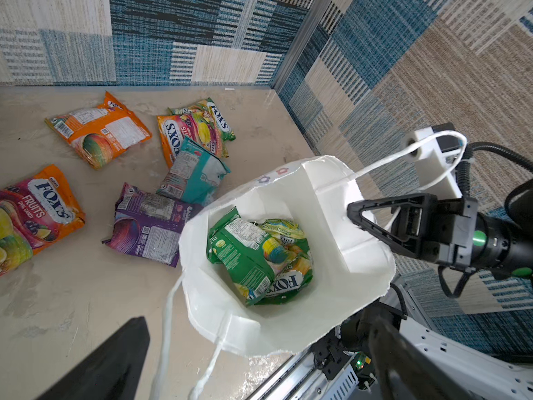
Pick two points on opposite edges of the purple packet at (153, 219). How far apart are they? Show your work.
Real size: about 11.9 cm
Opposite edges: (142, 256), (161, 195)
Size in the image = sqrt((161 - 142)^2 + (256 - 195)^2) = 64 px
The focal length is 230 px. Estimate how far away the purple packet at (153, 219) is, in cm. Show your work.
Depth = focal length * real size / size in the image = 230 * 11.9 / 64 = 42.8 cm
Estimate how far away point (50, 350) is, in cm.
33.9
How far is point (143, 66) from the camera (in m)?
0.62
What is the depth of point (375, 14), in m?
0.60
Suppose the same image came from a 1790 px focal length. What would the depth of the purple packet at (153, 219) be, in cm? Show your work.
Depth = focal length * real size / size in the image = 1790 * 11.9 / 64 = 332.8 cm
